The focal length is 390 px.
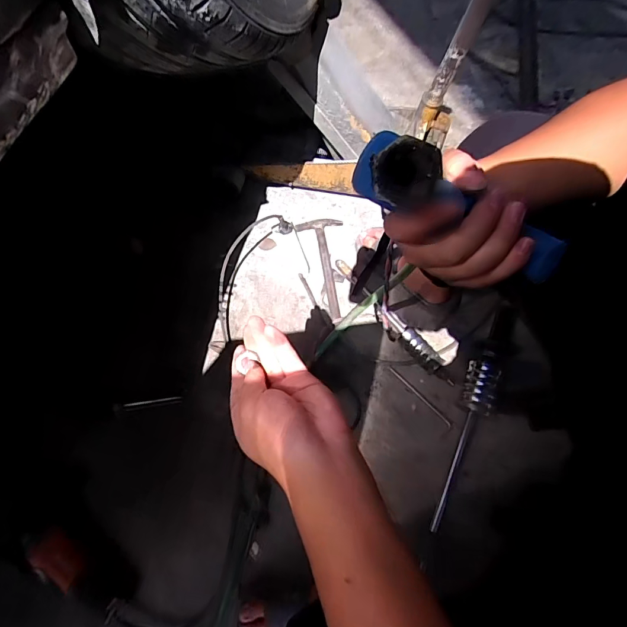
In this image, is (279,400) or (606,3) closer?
(279,400)

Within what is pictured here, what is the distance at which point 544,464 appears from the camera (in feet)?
2.52

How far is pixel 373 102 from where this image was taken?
844mm

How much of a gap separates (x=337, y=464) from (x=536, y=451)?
2.190ft

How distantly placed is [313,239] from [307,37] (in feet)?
1.45

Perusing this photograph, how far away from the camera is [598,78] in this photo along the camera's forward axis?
3.551 feet

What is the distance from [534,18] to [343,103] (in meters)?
0.73

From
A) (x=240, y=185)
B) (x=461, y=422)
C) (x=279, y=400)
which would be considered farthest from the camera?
(x=240, y=185)

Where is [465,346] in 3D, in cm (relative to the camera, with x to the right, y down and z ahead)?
(32.5, 6.8, 84.0)

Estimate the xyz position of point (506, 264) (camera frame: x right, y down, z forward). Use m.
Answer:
(0.134, -0.035, 0.269)

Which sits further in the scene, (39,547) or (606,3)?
(606,3)

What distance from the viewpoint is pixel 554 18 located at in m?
1.06

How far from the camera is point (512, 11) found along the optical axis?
1.08 meters

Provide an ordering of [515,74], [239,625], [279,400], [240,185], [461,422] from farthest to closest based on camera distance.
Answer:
[515,74] → [240,185] → [461,422] → [239,625] → [279,400]

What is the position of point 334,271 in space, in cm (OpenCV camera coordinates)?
(5.1, -10.7, 95.9)

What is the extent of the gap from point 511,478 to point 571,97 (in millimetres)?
1046

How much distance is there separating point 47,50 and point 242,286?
2.151 feet

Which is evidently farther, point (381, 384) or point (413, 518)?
point (381, 384)

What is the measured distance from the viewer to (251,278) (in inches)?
38.26

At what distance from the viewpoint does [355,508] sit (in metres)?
0.27

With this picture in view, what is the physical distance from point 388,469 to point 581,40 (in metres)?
1.29

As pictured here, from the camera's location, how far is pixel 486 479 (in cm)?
78.7

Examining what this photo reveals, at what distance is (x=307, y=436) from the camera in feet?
0.94
